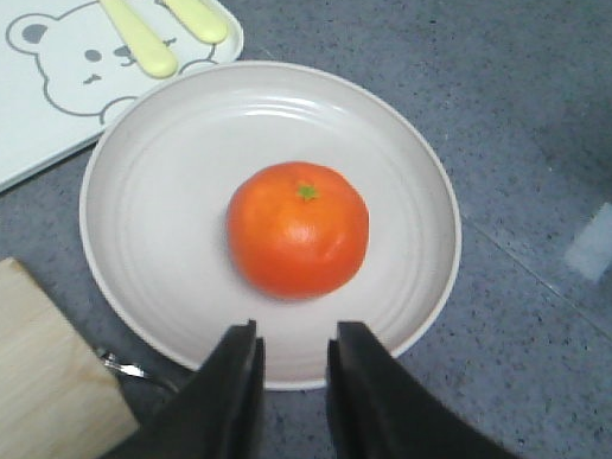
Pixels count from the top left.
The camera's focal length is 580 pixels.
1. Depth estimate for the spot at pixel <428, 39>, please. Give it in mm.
427mm.
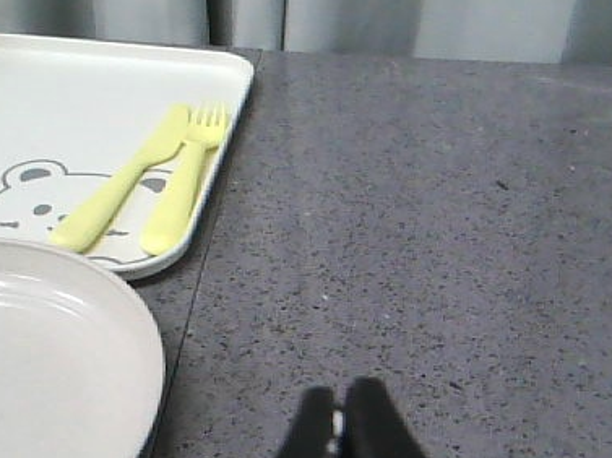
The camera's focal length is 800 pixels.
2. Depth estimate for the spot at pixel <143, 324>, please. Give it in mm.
344mm.
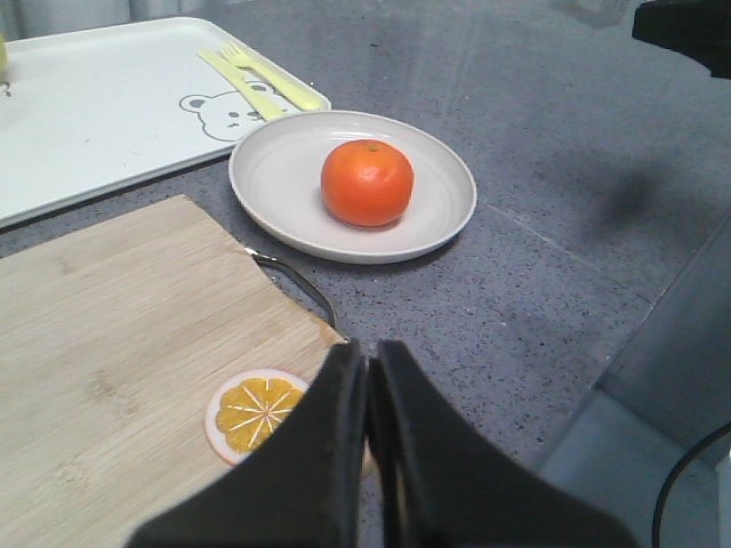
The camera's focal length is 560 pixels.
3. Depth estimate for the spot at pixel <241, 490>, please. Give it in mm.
67mm.
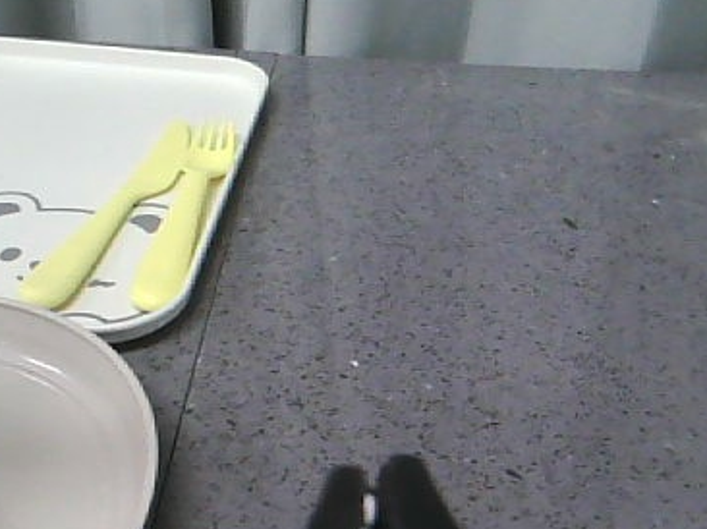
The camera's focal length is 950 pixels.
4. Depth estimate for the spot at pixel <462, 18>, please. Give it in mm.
664mm.
